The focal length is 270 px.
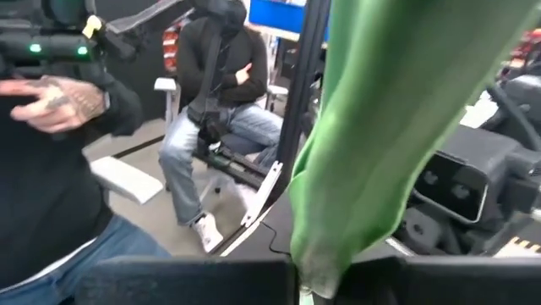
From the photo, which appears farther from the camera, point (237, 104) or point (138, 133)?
point (138, 133)

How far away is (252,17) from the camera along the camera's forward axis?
2054mm

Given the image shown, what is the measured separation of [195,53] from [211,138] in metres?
0.790

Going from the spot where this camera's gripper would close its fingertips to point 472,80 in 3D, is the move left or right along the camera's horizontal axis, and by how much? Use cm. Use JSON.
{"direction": "right", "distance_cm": 2.0}

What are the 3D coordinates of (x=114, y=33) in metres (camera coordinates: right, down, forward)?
(-0.311, -0.236, 0.530)

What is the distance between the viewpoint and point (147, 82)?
2222mm

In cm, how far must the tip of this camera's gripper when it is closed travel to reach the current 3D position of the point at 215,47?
61.0

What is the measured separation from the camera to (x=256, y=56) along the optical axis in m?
1.502

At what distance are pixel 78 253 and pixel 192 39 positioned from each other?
1.034 meters

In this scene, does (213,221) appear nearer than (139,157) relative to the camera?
Yes

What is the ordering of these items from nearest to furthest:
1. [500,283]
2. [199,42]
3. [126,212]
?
[500,283]
[199,42]
[126,212]

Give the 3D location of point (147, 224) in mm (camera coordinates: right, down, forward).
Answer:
(-701, 394, 1517)

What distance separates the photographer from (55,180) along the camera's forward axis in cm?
59.3

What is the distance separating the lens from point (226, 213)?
160.0 centimetres

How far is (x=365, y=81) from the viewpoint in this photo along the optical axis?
0.045 m

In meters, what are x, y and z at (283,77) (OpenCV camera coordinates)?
(0.108, -0.787, 2.812)

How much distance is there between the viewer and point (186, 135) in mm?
1244

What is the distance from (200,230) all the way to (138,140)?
119.0 centimetres

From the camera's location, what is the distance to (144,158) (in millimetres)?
2029

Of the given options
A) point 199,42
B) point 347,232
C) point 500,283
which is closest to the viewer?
point 500,283

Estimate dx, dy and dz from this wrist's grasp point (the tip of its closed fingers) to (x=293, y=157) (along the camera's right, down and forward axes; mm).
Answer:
(33, -12, 468)

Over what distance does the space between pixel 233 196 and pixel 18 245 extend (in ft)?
4.017

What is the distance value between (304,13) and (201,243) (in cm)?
130.6

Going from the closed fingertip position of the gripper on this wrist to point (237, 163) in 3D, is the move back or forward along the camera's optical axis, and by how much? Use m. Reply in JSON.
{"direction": "forward", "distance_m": 0.613}

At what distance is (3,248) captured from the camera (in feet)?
1.723

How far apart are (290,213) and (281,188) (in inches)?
21.48

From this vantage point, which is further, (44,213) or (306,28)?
(44,213)
